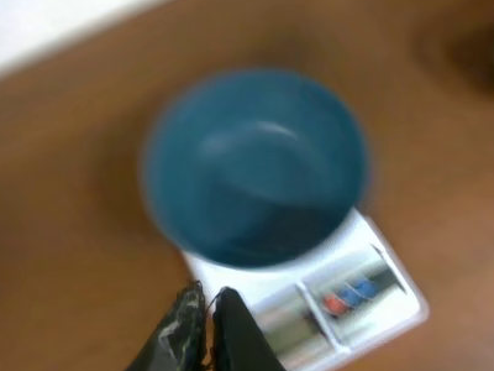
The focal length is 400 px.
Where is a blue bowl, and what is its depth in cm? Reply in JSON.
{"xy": [256, 158], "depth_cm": 36.8}
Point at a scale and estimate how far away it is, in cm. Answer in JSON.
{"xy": [332, 302], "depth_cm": 32.5}
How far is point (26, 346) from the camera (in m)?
0.367
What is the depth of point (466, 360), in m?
0.309
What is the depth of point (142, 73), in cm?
48.8
